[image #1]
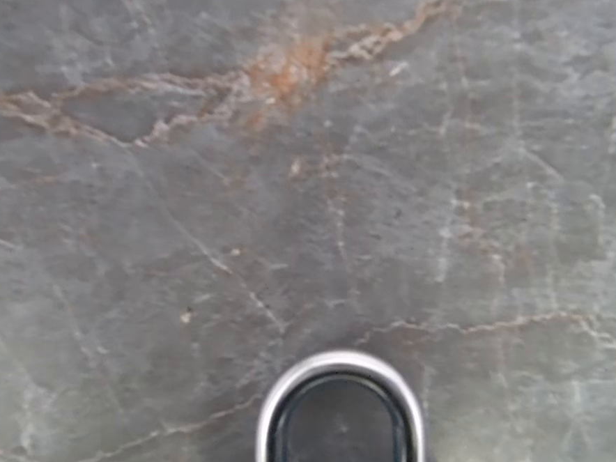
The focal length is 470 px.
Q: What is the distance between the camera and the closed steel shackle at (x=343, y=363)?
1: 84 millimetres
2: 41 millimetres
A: 1: 84 millimetres
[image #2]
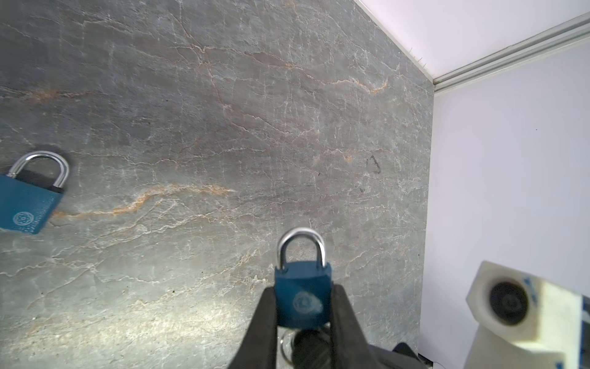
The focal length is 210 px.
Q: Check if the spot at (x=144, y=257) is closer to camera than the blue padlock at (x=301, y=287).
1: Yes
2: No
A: 2: No
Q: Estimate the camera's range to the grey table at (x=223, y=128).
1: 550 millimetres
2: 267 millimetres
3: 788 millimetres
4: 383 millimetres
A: 2: 267 millimetres
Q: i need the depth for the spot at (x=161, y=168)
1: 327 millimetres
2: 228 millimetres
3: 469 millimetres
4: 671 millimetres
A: 2: 228 millimetres
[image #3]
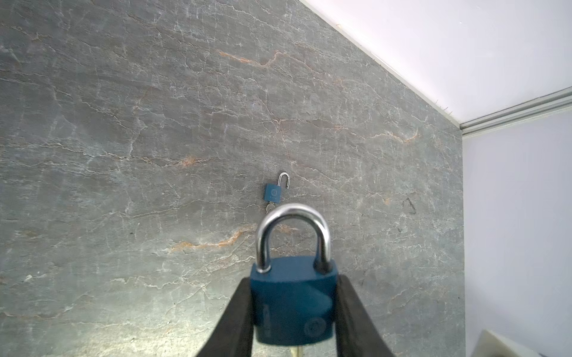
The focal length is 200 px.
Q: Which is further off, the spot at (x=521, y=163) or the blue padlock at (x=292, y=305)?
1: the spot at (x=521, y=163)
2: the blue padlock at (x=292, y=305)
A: 1: the spot at (x=521, y=163)
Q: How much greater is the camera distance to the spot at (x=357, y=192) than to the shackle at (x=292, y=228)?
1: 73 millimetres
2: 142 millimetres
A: 1: 73 millimetres
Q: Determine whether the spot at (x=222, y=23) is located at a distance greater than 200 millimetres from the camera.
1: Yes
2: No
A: 1: Yes
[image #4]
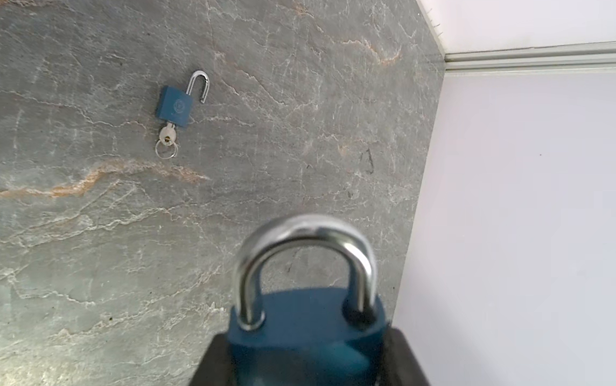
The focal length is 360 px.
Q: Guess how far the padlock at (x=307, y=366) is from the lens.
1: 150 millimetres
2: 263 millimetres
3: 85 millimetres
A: 3: 85 millimetres
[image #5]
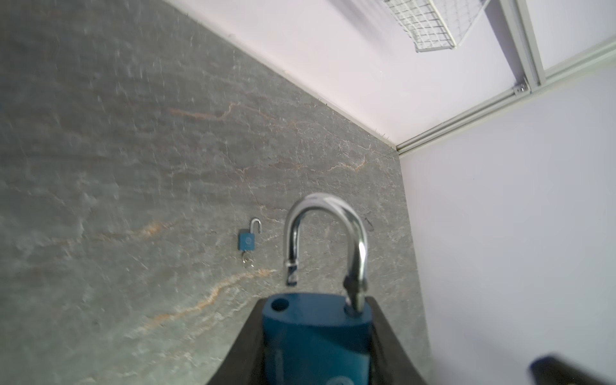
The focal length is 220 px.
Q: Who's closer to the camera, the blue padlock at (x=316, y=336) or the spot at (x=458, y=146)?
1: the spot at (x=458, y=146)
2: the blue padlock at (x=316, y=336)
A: 2: the blue padlock at (x=316, y=336)
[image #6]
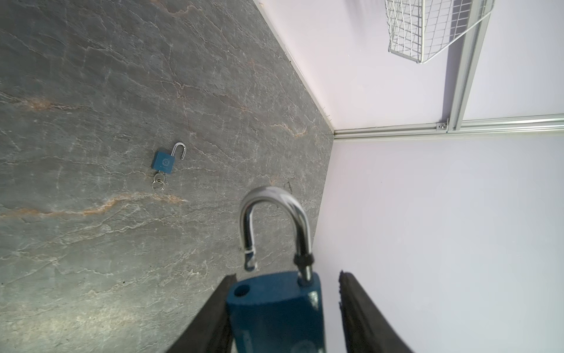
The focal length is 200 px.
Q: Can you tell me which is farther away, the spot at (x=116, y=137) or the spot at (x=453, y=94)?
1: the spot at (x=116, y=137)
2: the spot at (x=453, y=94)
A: 2: the spot at (x=453, y=94)
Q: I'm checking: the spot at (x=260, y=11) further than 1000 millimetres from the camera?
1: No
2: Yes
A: 1: No
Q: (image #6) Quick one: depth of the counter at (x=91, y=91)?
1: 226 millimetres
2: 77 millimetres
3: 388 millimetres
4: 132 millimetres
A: 1: 226 millimetres
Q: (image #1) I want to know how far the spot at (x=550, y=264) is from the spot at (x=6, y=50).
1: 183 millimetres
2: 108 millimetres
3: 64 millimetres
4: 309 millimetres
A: 2: 108 millimetres
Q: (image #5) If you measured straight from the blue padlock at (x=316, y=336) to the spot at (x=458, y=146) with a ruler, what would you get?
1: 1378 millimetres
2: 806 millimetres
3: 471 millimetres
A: 2: 806 millimetres
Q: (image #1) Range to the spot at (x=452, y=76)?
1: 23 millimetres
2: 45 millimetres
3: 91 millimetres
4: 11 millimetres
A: 3: 91 millimetres
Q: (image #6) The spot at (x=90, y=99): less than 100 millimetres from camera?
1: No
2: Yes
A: 1: No
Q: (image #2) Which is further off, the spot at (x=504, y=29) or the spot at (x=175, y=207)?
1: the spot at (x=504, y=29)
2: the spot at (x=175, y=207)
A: 1: the spot at (x=504, y=29)
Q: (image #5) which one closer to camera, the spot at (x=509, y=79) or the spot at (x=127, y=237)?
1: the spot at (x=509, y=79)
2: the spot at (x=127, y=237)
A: 2: the spot at (x=127, y=237)
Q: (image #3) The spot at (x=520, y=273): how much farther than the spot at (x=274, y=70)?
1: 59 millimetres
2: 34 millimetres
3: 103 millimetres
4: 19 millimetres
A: 3: 103 millimetres
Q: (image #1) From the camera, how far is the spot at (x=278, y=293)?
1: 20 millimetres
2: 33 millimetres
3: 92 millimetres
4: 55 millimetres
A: 3: 92 millimetres
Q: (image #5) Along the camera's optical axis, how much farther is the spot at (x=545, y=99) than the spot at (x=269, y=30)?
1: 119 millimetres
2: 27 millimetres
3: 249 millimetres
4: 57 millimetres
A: 1: 119 millimetres
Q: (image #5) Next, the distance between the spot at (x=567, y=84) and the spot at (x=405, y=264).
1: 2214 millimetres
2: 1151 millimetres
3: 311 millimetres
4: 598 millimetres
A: 4: 598 millimetres
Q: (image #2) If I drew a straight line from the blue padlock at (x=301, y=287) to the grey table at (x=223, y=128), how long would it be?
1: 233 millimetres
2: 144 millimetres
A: 1: 233 millimetres
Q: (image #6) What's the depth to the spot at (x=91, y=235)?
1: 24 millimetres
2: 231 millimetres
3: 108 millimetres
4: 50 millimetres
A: 2: 231 millimetres
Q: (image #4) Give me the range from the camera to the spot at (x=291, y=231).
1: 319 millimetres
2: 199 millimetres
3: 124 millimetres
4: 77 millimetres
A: 4: 77 millimetres
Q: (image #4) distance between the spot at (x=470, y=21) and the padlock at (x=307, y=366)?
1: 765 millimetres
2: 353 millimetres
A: 1: 765 millimetres
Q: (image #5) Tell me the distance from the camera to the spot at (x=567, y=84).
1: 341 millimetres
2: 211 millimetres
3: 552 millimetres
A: 3: 552 millimetres
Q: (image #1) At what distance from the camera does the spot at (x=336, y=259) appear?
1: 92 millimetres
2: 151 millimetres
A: 1: 92 millimetres
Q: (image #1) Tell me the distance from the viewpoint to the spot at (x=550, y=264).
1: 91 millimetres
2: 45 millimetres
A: 1: 91 millimetres
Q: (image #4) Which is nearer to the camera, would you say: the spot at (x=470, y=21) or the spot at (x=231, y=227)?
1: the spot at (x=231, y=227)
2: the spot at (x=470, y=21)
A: 1: the spot at (x=231, y=227)
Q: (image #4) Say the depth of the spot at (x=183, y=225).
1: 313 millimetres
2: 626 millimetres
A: 1: 313 millimetres
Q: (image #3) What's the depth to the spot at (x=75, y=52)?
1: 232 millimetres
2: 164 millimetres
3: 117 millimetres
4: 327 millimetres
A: 1: 232 millimetres
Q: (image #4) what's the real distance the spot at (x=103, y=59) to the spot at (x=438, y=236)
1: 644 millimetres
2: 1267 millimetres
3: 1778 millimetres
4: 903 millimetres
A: 1: 644 millimetres
